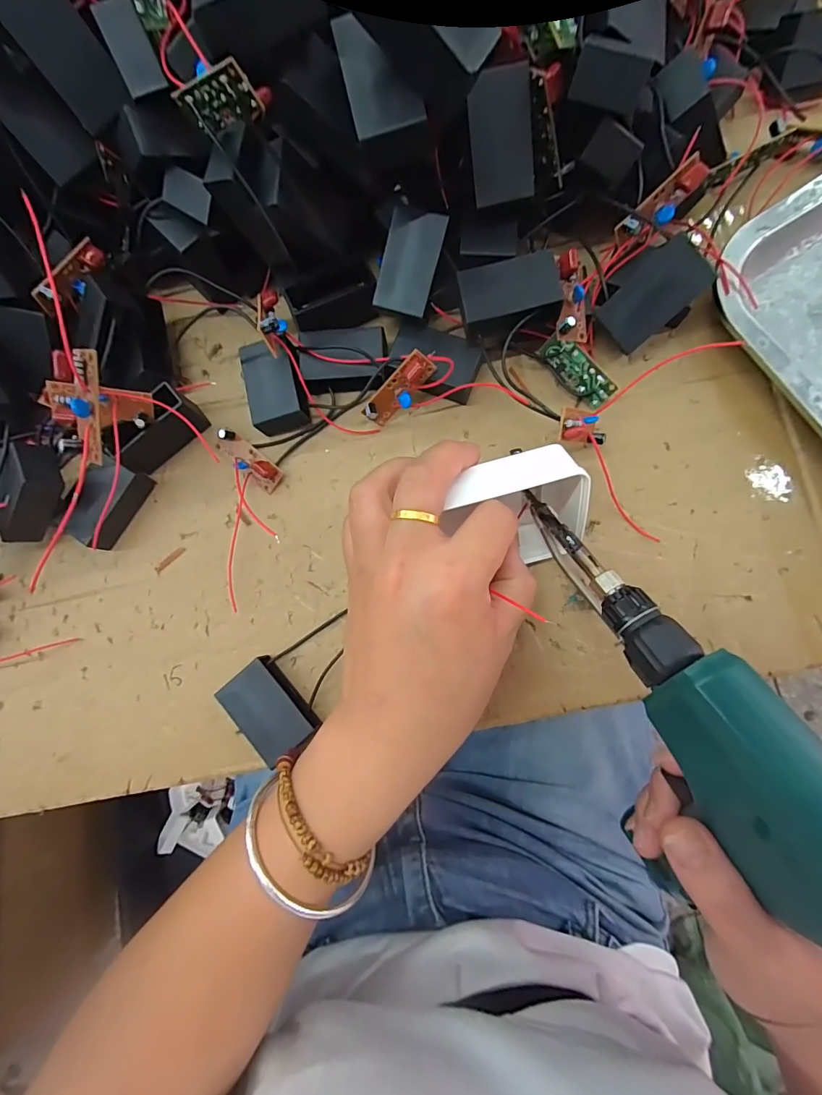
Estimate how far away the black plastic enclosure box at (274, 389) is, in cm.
24.4
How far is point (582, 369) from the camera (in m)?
0.229
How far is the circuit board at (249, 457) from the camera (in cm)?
24.5
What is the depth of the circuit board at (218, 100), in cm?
17.3
